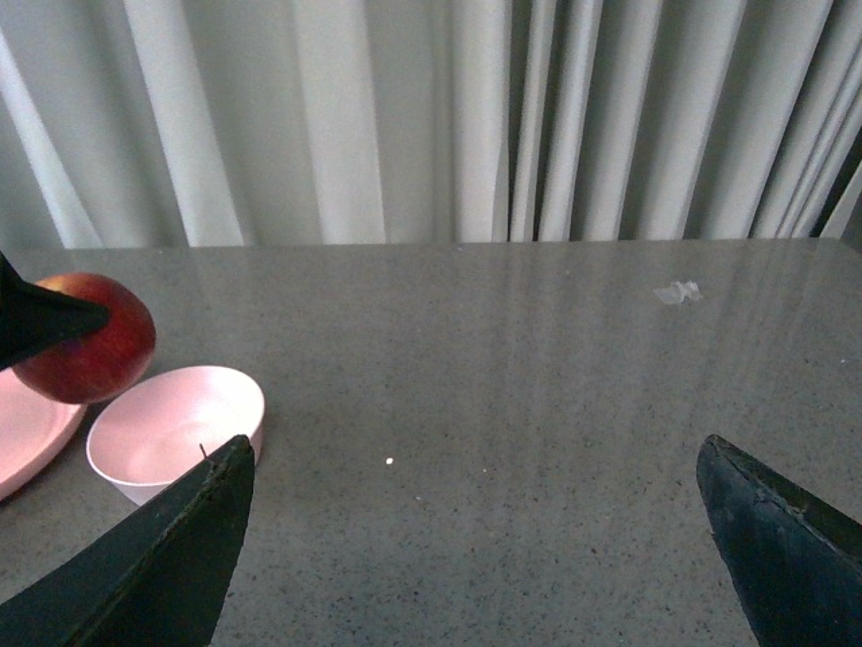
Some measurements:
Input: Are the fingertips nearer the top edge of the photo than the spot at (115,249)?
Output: No.
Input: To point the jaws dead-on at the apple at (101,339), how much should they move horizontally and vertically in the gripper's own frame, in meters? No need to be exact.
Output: Shift 0.17 meters to the left and 0.06 meters down.
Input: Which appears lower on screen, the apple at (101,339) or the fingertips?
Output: The fingertips are lower in the picture.
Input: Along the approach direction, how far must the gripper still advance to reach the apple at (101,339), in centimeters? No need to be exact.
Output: 14 centimeters from the fingertips.
